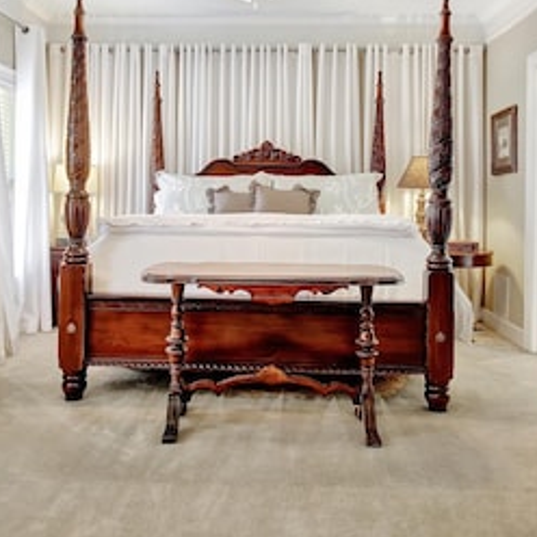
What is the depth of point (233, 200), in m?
5.453
